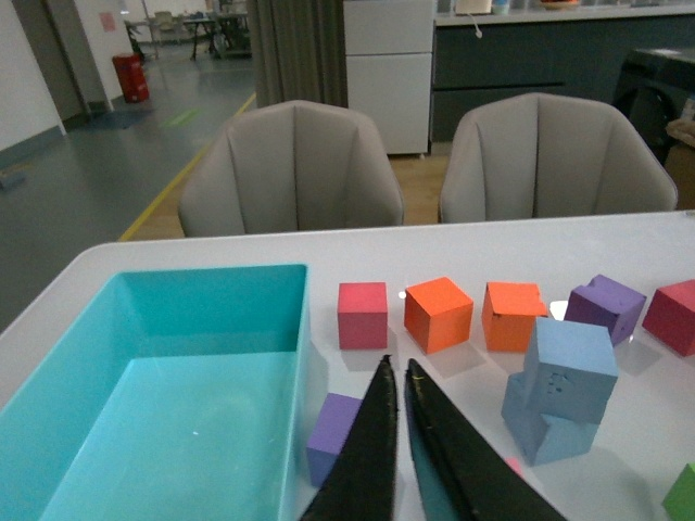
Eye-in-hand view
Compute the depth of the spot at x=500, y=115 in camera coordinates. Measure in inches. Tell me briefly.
The spot at x=500, y=115 lies at roughly 37.5 inches from the camera.
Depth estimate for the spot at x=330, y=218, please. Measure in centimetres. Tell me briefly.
The spot at x=330, y=218 appears at a camera distance of 99.4 centimetres.
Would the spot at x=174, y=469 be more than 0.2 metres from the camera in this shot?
yep
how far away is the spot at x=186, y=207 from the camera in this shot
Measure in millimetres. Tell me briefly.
The spot at x=186, y=207 has a depth from the camera of 914 millimetres.
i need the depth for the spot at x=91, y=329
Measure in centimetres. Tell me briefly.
The z-distance from the camera to the spot at x=91, y=329 is 45.4 centimetres.
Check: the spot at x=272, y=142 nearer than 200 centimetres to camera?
yep
